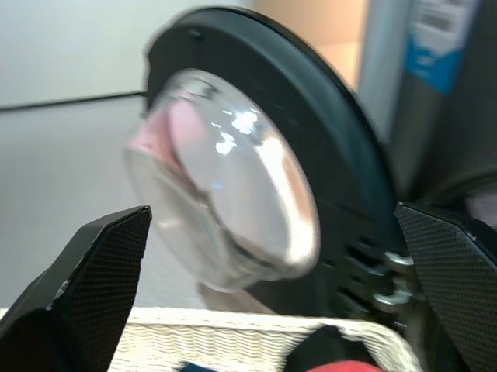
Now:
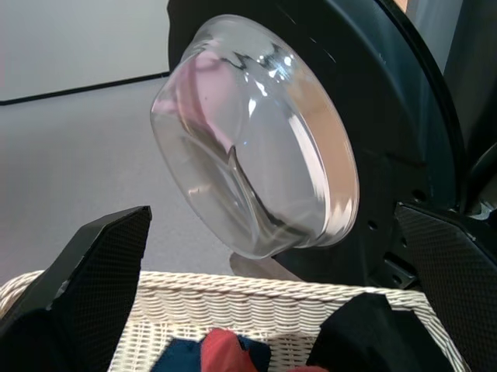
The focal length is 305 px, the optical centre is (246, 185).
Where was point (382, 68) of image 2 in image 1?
[334, 136]
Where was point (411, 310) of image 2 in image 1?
[361, 340]
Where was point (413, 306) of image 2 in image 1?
[363, 335]
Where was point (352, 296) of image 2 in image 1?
[309, 327]
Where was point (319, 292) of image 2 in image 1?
[280, 324]
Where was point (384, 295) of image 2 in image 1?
[337, 327]
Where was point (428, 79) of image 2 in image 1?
[371, 146]
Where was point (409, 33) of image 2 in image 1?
[356, 108]
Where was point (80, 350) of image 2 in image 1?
on the gripper
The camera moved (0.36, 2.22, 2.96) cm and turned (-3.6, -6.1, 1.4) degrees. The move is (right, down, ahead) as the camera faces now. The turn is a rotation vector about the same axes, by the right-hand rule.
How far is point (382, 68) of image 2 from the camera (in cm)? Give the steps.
In image 1: (334, 136)
Lens distortion: small
With the camera's turn undone = (334, 136) rotated by (3.6, 6.1, -1.4) degrees = (370, 111)
Shift in y = 111 - 68 = 43 px
Pixels from centre = 111 - 185 = -74 px
Depth = (focal length * move down - pixels from centre * move ahead) / shift = (305 * 2.22 - (-74) * 2.96) / 43 = (677.1 - (-219.04)) / 43 = 896.14 / 43 = 20.8 cm
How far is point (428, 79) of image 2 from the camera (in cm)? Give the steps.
In image 1: (371, 146)
Lens distortion: small
With the camera's turn undone = (371, 146) rotated by (3.6, 6.1, -1.4) degrees = (411, 120)
Shift in y = 120 - 79 = 41 px
Pixels from centre = 120 - 185 = -65 px
Depth = (focal length * move down - pixels from centre * move ahead) / shift = (305 * 2.22 - (-65) * 2.96) / 41 = (677.1 - (-192.4)) / 41 = 869.5 / 41 = 21.2 cm
